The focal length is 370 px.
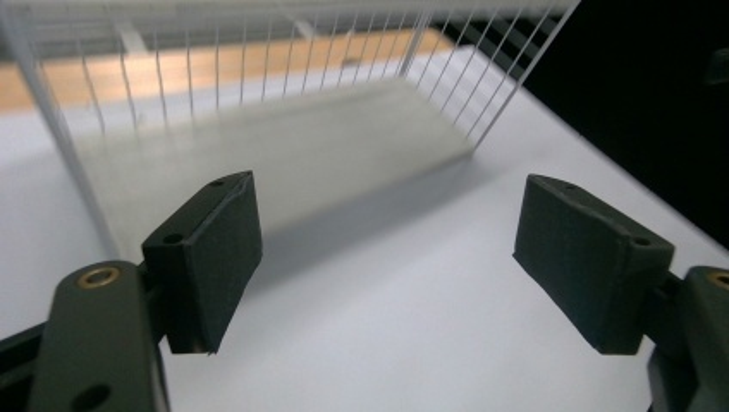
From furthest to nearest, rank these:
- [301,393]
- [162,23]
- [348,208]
[348,208] → [301,393] → [162,23]

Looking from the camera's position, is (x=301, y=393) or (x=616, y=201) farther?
(x=616, y=201)

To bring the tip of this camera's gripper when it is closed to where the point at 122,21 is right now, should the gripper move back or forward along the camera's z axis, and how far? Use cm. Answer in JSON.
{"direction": "forward", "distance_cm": 2.8}

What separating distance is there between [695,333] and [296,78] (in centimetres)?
44.5

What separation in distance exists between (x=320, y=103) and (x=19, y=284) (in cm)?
30.5

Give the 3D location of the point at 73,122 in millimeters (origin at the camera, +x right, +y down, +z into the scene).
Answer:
(-251, -72, 319)

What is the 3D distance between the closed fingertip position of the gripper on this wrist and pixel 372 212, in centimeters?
26.1

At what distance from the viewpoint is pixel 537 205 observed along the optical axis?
0.099 m

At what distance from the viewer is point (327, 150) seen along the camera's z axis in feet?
1.256

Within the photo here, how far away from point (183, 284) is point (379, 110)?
40.6 centimetres

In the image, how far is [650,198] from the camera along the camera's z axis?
0.535m

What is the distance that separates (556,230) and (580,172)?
1.662 feet

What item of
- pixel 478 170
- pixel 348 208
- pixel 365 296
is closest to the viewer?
pixel 365 296

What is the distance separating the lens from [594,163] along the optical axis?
1.806 ft

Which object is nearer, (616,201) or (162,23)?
(162,23)

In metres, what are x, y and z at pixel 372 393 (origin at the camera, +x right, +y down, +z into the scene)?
(0.005, 0.133, 0.263)

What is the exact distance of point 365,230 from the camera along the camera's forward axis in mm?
352

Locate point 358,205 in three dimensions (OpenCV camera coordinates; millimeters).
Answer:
(-6, -1, 368)

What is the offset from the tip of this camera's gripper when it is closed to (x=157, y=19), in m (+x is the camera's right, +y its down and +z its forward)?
(-0.084, -0.067, 0.034)

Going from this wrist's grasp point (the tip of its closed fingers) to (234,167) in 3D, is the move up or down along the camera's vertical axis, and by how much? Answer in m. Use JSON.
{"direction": "up", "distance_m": 0.030}

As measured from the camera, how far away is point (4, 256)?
250 millimetres

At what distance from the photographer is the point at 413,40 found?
1.593ft

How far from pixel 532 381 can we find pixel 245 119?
35.5cm

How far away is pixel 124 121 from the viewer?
1.096 ft

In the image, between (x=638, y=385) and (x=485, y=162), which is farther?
(x=485, y=162)

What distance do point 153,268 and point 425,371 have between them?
0.847ft

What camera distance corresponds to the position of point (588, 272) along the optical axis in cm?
8.2
